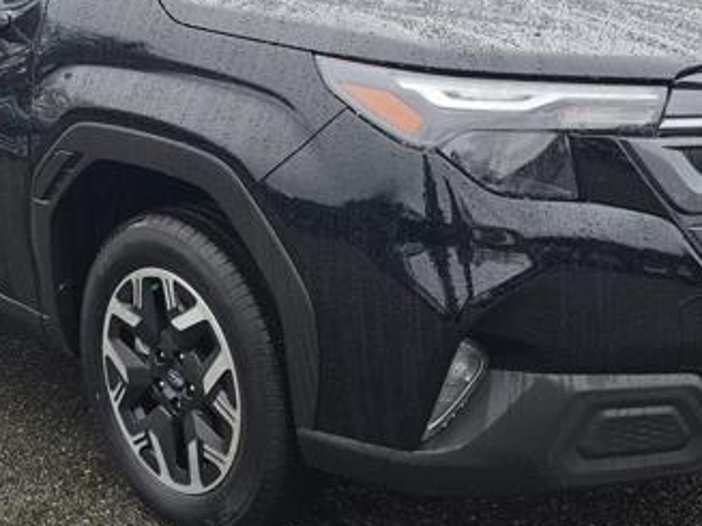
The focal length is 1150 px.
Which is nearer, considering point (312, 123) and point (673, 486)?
point (312, 123)

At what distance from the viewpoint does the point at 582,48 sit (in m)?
2.14

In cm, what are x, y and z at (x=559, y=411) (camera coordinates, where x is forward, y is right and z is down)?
(208, 37, 26)

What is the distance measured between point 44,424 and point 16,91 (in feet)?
3.55

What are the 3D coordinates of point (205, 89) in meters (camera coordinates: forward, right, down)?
(2.38, -0.30, -0.36)

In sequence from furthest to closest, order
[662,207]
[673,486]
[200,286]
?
[673,486], [200,286], [662,207]

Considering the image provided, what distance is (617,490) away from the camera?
2.98 m

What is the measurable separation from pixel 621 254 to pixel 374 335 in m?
0.47

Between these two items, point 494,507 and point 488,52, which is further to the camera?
point 494,507

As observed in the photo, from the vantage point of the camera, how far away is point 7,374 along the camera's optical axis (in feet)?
12.6

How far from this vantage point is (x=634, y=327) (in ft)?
6.80

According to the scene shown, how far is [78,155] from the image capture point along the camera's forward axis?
2677 mm

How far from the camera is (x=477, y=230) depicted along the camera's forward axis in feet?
6.72

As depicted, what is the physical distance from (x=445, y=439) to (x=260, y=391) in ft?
1.40

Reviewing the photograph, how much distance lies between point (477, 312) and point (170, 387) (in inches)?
35.9

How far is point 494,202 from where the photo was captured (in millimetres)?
2045

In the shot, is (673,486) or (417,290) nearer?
(417,290)

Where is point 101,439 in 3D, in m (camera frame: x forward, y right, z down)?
(3.29, -0.72, 0.51)

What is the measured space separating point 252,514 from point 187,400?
0.30m

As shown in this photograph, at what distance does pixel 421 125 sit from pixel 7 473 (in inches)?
65.6

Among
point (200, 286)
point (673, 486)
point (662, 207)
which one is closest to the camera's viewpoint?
point (662, 207)

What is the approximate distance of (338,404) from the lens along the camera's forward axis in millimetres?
2262

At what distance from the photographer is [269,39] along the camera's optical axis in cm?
229
